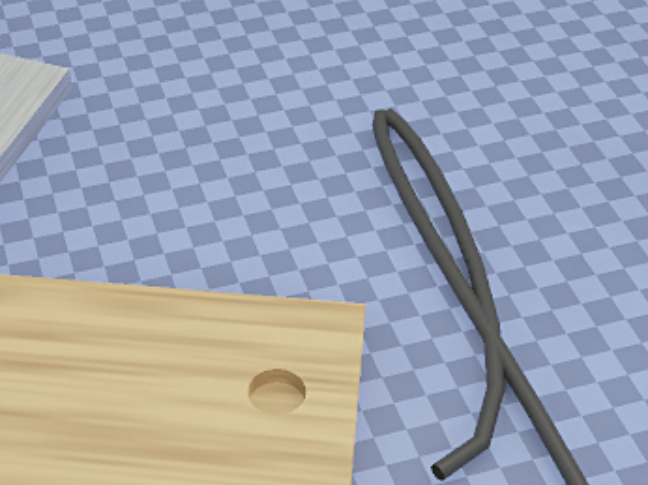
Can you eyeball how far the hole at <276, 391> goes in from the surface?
0.007m.
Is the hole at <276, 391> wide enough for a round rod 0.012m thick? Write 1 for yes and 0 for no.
1
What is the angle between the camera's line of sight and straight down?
46 deg.
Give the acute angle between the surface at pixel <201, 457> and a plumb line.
90 deg.
